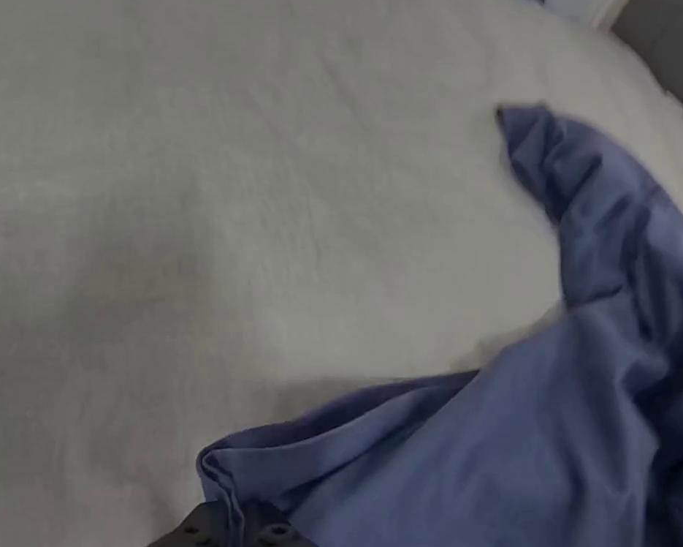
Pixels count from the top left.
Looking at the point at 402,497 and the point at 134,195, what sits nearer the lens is the point at 402,497.
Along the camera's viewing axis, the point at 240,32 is 25.7 cm out.
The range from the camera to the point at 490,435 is 15.5 cm.
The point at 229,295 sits 15.3 cm from the camera.
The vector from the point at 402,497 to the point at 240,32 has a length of 29.0 cm.
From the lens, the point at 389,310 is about 17.6 cm away.
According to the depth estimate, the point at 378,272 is 18.4 cm from the camera.
